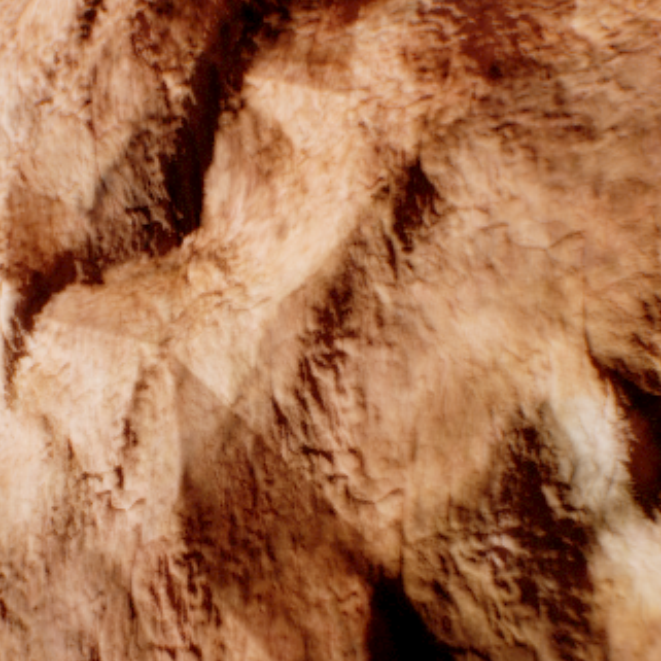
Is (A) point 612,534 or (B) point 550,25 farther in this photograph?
(B) point 550,25

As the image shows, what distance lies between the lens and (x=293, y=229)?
2689 mm

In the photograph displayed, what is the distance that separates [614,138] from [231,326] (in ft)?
4.48

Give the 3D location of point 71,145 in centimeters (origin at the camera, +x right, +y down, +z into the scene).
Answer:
(-137, -95, 346)

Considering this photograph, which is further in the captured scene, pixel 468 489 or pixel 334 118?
pixel 334 118

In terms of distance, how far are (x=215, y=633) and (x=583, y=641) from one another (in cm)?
124

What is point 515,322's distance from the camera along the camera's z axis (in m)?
2.17

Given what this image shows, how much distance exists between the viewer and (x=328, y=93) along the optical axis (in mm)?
2887

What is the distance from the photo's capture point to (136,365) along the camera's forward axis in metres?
2.81

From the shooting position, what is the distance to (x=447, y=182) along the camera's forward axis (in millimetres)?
2349

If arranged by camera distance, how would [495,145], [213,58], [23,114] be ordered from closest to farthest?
[495,145]
[213,58]
[23,114]

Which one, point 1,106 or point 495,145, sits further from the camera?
point 1,106

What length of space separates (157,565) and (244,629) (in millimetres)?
465

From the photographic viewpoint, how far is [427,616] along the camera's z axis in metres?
2.23

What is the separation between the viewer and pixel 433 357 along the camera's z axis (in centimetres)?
229

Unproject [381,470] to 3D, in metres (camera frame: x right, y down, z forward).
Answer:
(0.17, 0.52, 2.38)

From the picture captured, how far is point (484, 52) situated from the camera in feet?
8.85

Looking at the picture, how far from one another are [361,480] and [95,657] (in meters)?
1.35

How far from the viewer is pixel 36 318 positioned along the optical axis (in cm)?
317

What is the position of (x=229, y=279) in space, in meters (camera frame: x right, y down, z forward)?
(-0.44, -0.20, 2.80)

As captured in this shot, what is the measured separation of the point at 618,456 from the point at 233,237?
173cm

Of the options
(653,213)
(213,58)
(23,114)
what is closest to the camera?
(653,213)

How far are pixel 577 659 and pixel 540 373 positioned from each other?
2.90 ft
